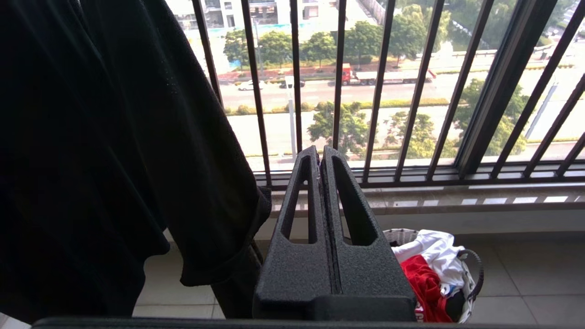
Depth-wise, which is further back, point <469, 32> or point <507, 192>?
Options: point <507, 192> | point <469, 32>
point <507, 192>
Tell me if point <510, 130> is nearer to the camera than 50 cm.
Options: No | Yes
No
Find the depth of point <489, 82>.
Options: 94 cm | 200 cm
94 cm
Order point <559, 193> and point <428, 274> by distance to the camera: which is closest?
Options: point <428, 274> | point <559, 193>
point <428, 274>
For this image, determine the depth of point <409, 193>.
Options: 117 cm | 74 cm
117 cm
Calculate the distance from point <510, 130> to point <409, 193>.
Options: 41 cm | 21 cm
41 cm
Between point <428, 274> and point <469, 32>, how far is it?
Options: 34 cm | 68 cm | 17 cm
68 cm
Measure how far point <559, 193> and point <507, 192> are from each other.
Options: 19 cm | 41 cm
19 cm
